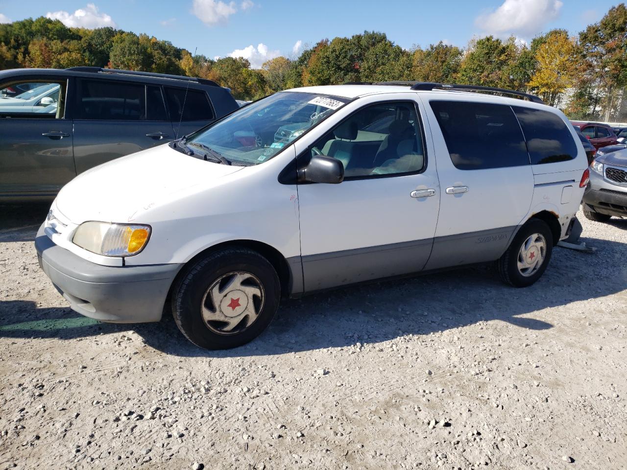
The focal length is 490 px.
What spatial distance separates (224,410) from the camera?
285 cm

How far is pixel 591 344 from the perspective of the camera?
3.99 meters

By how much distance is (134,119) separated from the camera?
242 inches

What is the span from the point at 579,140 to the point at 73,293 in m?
4.83

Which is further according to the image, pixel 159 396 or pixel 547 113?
pixel 547 113

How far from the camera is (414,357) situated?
3.58 meters

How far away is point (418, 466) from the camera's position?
8.32ft

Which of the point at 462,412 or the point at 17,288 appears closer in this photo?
the point at 462,412

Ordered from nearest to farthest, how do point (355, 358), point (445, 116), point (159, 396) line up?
point (159, 396) < point (355, 358) < point (445, 116)

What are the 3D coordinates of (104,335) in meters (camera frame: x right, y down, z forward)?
(-1.52, 0.73, 3.58)

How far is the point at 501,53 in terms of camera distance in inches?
1699

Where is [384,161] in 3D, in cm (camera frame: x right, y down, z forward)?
(55, -57, 383)

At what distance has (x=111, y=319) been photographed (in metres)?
3.09

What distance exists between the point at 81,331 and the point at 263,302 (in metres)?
1.38

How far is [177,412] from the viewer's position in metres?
2.79

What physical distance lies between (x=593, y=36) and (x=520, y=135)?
4116 centimetres

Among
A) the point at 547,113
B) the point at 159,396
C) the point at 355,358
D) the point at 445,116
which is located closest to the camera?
the point at 159,396

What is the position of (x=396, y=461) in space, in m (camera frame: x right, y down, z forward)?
(0.43, 1.18, 2.56)

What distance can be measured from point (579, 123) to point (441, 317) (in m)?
16.7

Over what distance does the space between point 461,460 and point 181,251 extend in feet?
6.53

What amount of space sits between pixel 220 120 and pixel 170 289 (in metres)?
1.93

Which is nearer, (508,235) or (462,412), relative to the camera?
(462,412)

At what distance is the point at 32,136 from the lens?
560cm
